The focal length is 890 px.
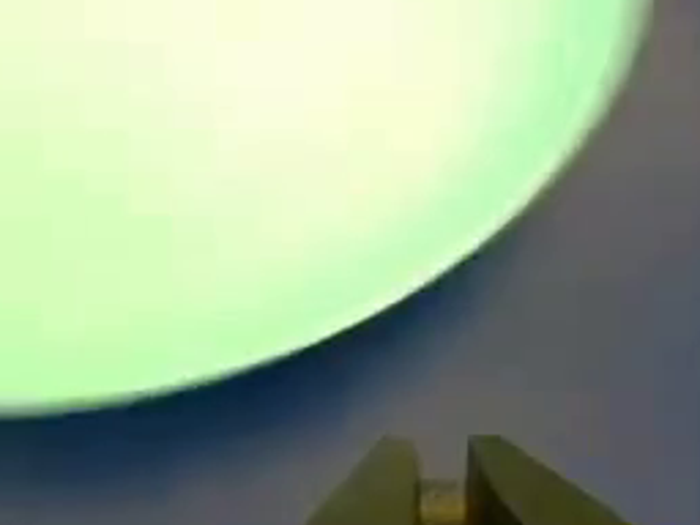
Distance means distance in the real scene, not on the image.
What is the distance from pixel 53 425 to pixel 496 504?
0.345 feet

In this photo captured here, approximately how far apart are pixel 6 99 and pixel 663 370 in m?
0.149

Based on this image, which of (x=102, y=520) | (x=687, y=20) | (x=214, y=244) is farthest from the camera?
(x=687, y=20)

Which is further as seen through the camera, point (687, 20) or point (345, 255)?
point (687, 20)

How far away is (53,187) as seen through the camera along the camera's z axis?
0.180m

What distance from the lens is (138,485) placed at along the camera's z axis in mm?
159

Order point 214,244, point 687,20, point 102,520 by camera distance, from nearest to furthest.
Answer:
1. point 102,520
2. point 214,244
3. point 687,20

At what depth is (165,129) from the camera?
0.621ft

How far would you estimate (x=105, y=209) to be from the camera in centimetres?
17.9

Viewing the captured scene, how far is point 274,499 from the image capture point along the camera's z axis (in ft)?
0.527

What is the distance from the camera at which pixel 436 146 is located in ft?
0.627

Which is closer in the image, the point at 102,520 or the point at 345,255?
the point at 102,520

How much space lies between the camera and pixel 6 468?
6.24 inches

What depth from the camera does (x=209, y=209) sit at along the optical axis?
18.2 centimetres

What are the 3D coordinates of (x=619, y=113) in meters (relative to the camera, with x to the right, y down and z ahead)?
(0.064, -0.035, 0.210)

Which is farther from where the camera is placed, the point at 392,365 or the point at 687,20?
the point at 687,20

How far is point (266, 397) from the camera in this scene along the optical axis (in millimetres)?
169

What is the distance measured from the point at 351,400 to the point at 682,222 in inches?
3.40

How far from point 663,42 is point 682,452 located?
0.105 meters

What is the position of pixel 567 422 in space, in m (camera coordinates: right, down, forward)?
(0.043, 0.032, 0.173)

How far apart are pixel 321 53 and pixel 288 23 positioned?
11 mm

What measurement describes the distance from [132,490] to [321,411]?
0.038 m

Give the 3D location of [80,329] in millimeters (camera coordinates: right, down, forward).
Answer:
(-51, 13, 165)
